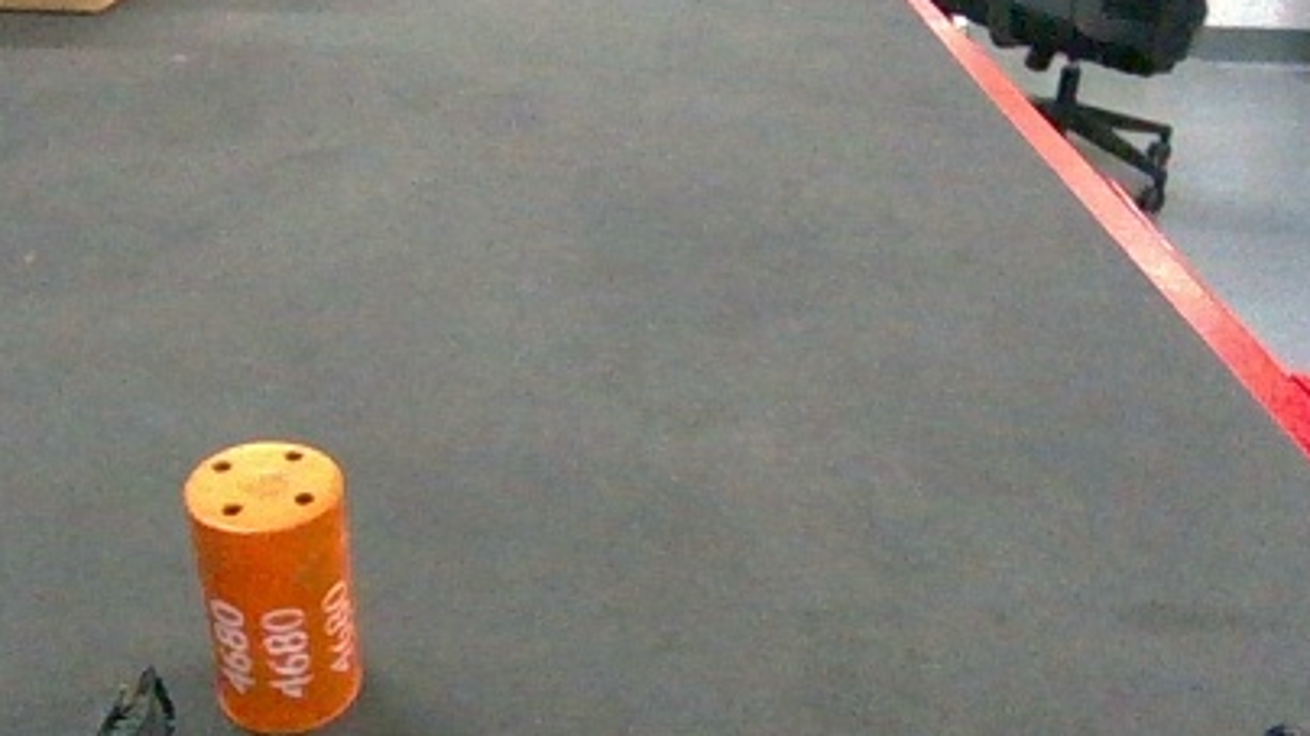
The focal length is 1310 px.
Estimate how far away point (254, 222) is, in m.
0.769
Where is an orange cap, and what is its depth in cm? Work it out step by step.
Location: (267, 510)
Edge pixels: (257, 442), (294, 735)
Size in pixels = √((294 − 257)² + (735 − 442)²) = 295 px
Actual size ≈ 9.1 cm
Depth = focal length × actual size / size in pixels = 1310 × 9.1 / 295 = 40.4 cm
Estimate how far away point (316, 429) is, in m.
0.558
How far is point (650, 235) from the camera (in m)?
0.766
